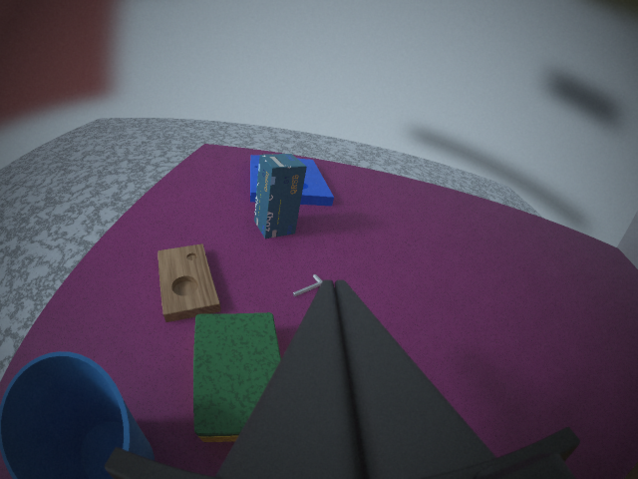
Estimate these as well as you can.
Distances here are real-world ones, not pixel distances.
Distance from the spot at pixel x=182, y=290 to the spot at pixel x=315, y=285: 14 cm
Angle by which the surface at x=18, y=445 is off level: 80 deg
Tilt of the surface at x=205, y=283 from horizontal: 0 deg
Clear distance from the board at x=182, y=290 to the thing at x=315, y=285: 7 cm
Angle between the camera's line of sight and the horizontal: 35 deg
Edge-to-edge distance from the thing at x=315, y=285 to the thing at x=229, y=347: 5 cm
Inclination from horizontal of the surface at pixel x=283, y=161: 0 deg
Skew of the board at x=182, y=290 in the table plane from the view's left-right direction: 62 deg
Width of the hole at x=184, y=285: 3 cm
